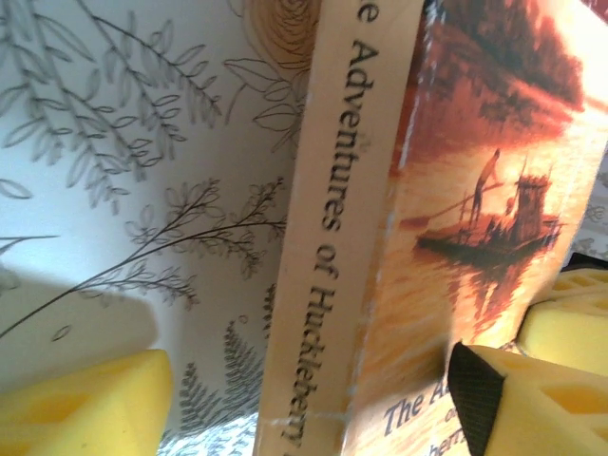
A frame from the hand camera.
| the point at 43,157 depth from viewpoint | 6.8 centimetres |
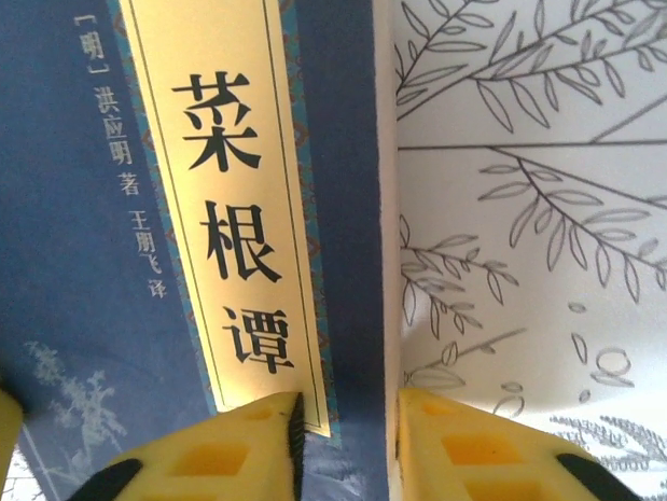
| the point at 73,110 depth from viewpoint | 8.0 centimetres |
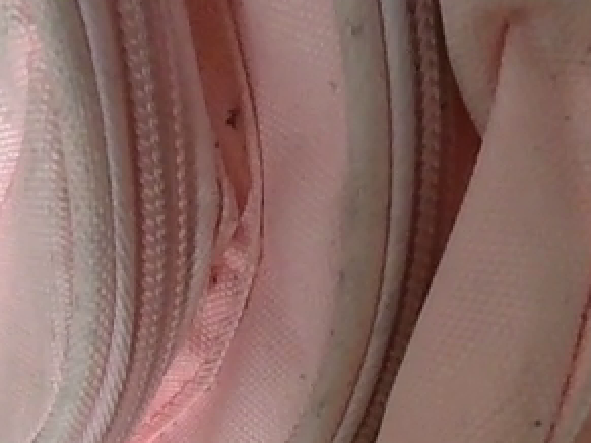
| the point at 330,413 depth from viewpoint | 10.7 centimetres |
